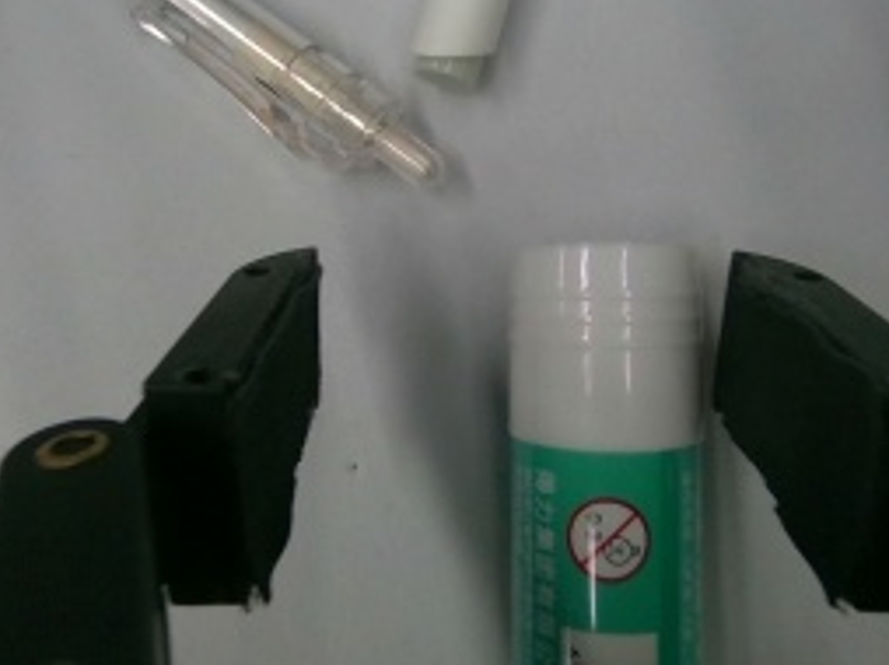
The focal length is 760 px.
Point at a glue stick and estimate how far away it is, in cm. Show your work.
Position in the image: (607, 400)
Edge pixels: (516, 455), (698, 455)
Apparent size = 698 − 516 = 182 px
Real size ≈ 2.3 cm
Distance from the camera = focal length × real size / apparent size = 760 × 2.3 / 182 = 9.6 cm
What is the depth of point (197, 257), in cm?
12.7
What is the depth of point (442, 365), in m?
0.12
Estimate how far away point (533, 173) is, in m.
0.12
